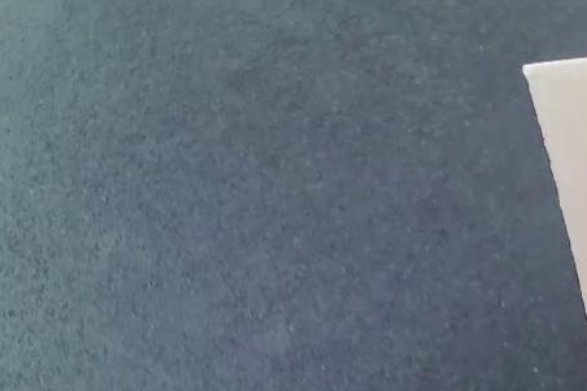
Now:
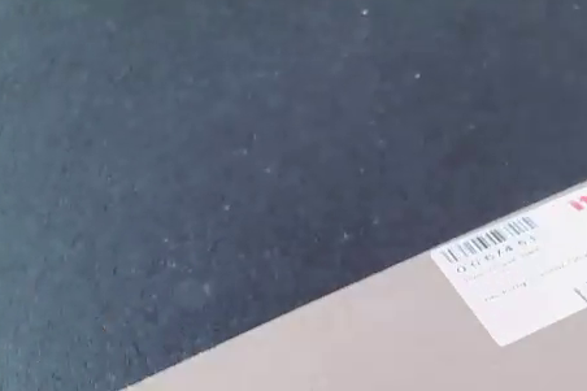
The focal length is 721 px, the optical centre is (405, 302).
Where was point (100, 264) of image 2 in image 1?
[457, 379]
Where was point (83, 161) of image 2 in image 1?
[436, 258]
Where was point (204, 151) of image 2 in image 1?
[574, 289]
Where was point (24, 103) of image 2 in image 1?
[350, 162]
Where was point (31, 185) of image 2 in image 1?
[365, 263]
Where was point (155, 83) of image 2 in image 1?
[518, 198]
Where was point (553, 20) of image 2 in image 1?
out of view
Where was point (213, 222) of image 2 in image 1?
[583, 366]
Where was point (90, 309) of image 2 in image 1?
out of view
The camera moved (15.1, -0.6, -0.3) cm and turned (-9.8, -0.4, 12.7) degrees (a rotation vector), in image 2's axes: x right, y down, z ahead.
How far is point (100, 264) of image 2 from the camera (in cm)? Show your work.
Match in image 1: (457, 379)
Lens distortion: too large to triangulate
Depth ≈ 27.9 cm
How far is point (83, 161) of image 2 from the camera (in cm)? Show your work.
Match in image 1: (436, 258)
Lens distortion: too large to triangulate
Depth ≈ 29.1 cm
